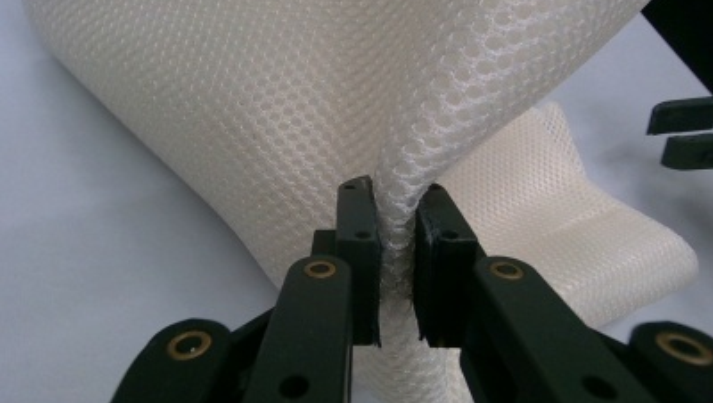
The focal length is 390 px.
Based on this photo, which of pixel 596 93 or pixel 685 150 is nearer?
pixel 685 150

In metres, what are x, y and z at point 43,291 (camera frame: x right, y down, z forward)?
(-0.119, 0.034, 0.143)

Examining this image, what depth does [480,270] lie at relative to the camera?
2.97 inches

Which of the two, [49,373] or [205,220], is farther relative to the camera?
[205,220]

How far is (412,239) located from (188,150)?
0.350 feet

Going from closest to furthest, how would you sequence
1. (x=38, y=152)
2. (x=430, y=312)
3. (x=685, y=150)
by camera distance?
(x=430, y=312) < (x=38, y=152) < (x=685, y=150)

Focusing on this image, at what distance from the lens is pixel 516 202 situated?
0.225 meters

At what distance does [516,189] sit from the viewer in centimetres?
22.8

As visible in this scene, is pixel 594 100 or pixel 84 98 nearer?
pixel 84 98

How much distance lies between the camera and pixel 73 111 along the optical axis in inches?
6.99

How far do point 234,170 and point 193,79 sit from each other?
3.9 centimetres

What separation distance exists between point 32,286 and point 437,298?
153 mm

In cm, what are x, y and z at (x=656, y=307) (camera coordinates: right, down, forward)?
(19.6, 6.9, 25.4)

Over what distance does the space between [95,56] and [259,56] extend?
0.075 metres

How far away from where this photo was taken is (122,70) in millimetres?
158

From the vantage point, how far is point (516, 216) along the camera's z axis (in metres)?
0.222

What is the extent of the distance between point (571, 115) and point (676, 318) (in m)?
0.162

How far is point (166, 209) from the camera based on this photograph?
174 mm

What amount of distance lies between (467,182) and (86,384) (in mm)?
198

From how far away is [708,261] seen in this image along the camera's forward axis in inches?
11.77

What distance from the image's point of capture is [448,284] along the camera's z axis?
0.270 ft

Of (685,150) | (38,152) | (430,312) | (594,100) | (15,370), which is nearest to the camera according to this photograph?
(430,312)

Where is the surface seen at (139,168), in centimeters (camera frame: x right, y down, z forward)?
(-10.1, -1.5, 17.8)
